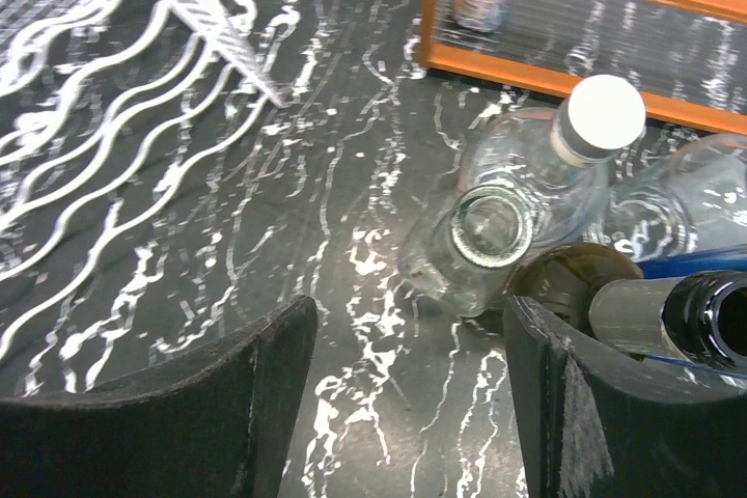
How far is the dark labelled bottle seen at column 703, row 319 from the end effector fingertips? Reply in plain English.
The gap is 8.6 centimetres.
